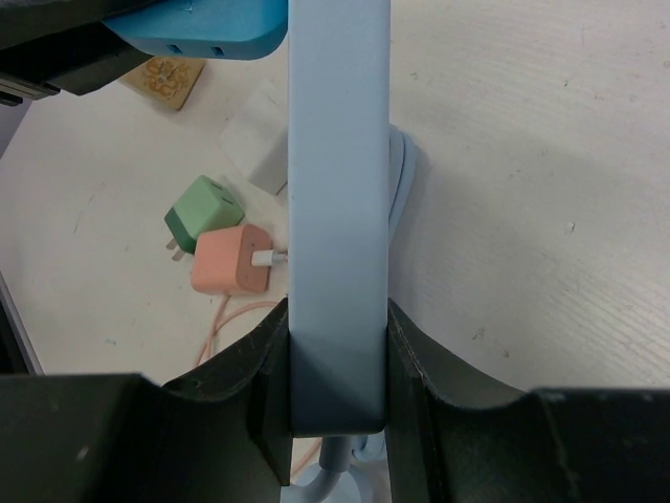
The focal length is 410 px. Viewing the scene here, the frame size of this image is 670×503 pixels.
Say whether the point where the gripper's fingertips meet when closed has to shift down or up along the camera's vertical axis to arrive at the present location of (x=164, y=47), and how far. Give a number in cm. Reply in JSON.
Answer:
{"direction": "up", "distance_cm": 7.9}

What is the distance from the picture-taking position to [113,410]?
3.6 cm

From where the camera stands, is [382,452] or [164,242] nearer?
[382,452]

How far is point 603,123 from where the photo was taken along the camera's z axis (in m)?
0.193

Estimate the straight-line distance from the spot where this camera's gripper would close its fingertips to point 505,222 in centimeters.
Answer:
10.6

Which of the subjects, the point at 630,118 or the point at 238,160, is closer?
the point at 630,118

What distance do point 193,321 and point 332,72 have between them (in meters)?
0.242

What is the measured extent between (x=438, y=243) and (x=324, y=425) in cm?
13.4

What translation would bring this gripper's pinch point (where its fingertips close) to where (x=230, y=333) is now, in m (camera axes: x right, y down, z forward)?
(-0.075, 0.033, 0.130)

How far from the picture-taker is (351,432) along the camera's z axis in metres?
0.112

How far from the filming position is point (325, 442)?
0.128m

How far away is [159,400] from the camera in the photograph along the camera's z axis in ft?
0.134

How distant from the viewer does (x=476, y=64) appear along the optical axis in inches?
9.20

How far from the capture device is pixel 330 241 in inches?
4.23

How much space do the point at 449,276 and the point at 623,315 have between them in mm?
77

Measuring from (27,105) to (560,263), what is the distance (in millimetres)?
691

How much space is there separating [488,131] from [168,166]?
273mm

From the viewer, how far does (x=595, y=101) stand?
19.7 centimetres

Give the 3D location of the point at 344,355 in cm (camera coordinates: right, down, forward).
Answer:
(0.0, 2.6, 11.0)

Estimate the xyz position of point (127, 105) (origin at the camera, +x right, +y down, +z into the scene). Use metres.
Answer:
(-0.226, -0.160, 0.426)

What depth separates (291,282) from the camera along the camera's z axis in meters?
0.109

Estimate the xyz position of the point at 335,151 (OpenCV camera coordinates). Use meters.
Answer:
(-0.002, -0.027, 0.106)

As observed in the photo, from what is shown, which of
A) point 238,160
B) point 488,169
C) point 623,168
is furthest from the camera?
point 238,160

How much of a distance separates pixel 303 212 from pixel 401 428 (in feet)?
0.192

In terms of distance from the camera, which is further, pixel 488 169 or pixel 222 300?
pixel 222 300

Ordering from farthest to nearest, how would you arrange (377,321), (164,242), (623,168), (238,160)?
(164,242) > (238,160) > (623,168) > (377,321)

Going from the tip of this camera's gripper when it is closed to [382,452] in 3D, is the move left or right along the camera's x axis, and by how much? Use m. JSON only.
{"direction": "right", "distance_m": 0.021}
